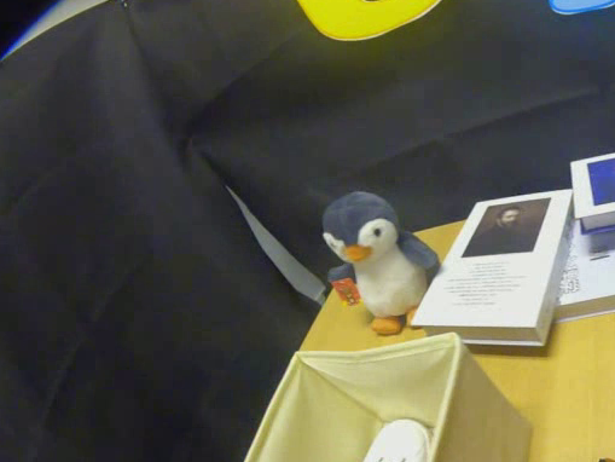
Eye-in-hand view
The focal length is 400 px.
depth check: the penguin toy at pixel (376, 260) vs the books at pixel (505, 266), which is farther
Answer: penguin toy
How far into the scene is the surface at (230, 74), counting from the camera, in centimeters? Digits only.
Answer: 92.5
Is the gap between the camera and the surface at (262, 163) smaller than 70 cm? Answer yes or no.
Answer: No
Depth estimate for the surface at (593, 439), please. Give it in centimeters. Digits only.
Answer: 23.5
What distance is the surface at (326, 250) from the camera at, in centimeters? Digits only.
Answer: 113.7
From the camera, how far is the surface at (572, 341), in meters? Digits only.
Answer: 0.345
